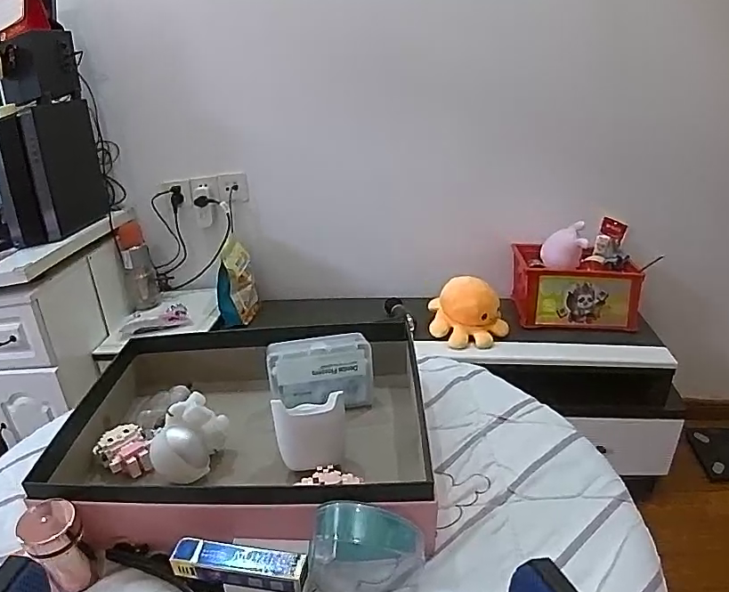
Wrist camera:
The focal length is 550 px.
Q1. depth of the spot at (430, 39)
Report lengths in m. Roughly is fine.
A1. 1.35 meters

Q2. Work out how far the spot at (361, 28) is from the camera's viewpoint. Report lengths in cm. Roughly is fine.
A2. 135 centimeters

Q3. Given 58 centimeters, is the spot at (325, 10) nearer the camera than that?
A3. no

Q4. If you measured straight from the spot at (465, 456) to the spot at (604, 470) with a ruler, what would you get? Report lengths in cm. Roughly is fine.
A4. 11 centimeters

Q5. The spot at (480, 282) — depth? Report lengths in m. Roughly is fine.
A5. 1.30 meters

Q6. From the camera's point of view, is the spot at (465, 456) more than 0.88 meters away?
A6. no

